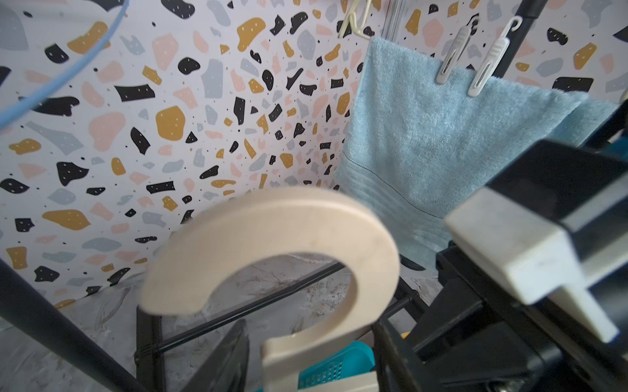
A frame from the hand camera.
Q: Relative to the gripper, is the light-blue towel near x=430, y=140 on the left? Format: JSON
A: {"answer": false}
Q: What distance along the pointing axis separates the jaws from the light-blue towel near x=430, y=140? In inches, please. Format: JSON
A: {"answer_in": 10.6}
